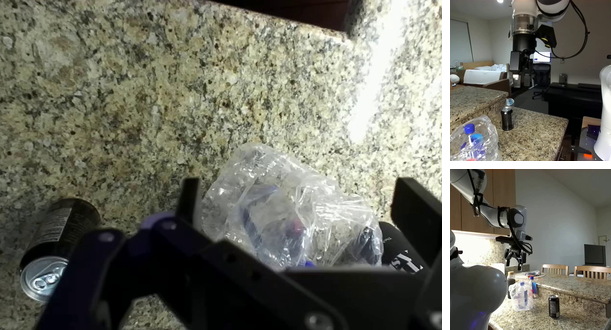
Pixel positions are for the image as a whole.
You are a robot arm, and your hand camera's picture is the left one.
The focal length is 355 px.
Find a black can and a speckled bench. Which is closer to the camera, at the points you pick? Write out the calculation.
Black can: pixel (56, 239), depth: about 35.7 cm
Speckled bench: pixel (115, 103), depth: about 42.0 cm
Depths: 35.7 < 42.0
Closer: black can
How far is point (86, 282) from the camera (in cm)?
8.9
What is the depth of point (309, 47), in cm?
44.9
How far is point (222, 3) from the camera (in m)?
0.410
